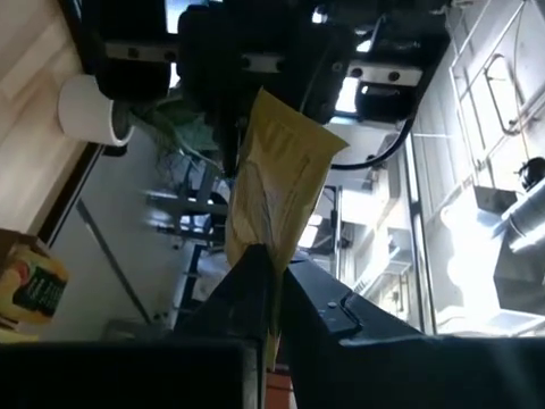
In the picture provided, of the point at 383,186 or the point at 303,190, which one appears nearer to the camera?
the point at 303,190

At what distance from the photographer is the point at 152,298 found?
3923 millimetres

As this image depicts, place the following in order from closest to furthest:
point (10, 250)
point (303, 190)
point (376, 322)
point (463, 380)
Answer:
point (463, 380), point (376, 322), point (303, 190), point (10, 250)

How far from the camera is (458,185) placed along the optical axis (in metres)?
3.610

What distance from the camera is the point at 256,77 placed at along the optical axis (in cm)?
17.8

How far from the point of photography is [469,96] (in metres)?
3.732

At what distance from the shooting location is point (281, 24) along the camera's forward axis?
7.10 inches

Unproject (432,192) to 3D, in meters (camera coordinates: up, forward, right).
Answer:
(0.124, 3.987, 1.651)

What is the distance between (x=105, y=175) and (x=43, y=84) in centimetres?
214.7

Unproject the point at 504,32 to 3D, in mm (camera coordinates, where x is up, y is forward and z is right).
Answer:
(1492, 3348, 2007)

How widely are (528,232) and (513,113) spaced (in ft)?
4.275

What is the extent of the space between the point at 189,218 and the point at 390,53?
3.706 m

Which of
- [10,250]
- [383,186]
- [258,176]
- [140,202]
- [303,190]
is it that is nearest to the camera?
[303,190]

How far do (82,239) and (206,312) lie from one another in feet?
8.163

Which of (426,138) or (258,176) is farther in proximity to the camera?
(426,138)

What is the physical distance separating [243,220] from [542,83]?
3543 millimetres

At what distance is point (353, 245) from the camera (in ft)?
16.593

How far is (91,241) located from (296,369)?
8.507 ft

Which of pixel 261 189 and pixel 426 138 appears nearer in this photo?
pixel 261 189

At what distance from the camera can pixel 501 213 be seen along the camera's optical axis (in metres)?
2.733

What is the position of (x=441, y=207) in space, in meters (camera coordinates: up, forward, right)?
(-0.029, 3.772, 1.649)

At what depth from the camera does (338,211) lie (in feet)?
16.088

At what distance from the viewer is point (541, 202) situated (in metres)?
2.276
